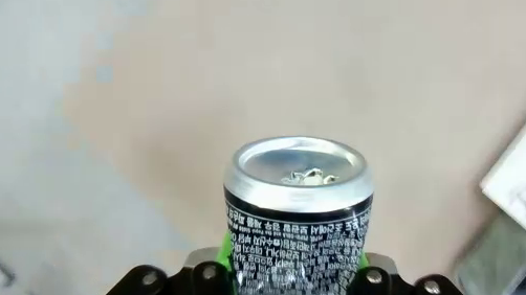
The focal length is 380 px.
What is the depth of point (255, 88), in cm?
27.7
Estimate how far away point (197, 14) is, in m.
0.257
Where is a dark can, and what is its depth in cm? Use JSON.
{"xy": [296, 232], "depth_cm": 10.1}
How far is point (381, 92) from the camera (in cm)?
29.7
